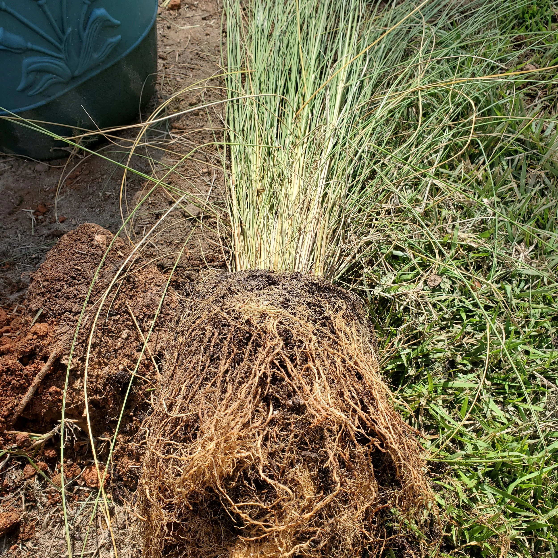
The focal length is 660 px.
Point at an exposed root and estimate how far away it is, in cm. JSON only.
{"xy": [277, 429], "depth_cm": 52.9}
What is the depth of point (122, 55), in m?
0.712
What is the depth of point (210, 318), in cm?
57.9
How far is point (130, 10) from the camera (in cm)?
69.3
